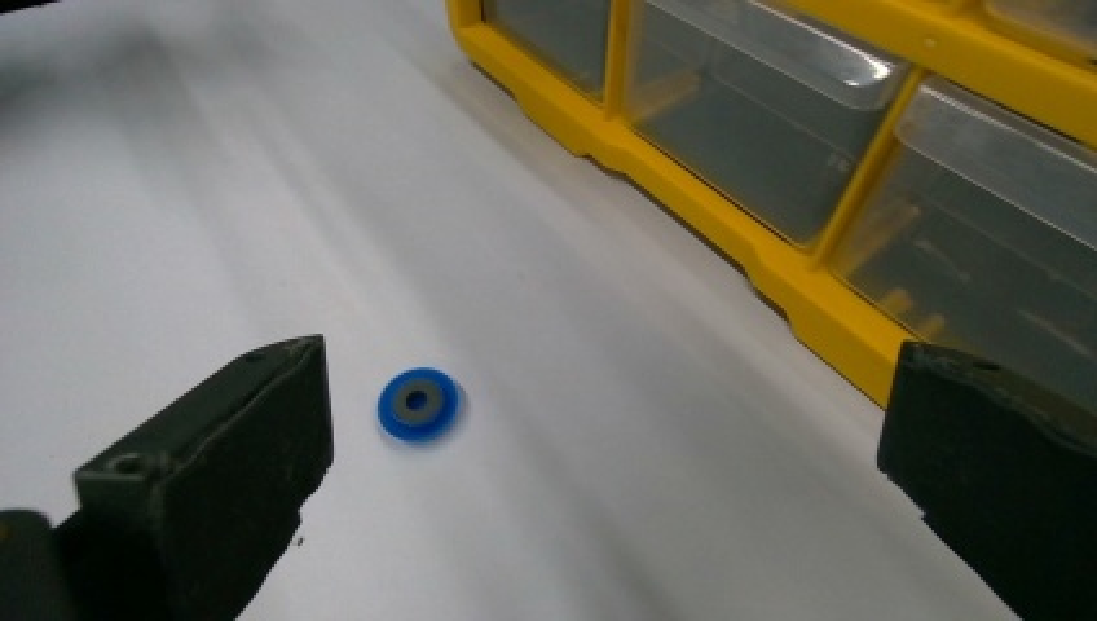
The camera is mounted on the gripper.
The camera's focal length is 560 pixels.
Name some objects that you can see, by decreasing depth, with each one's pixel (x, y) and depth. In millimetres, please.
1. blue round washer: [420, 404]; 208 mm
2. yellow drawer organizer: [886, 174]; 177 mm

